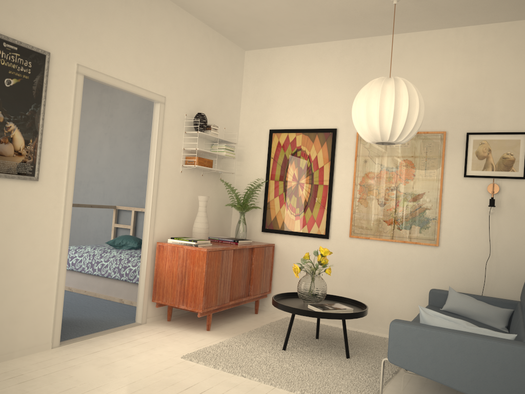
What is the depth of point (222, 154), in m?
4.793
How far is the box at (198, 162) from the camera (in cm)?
446.1
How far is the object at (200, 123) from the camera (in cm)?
440.2
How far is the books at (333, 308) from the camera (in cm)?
352.1
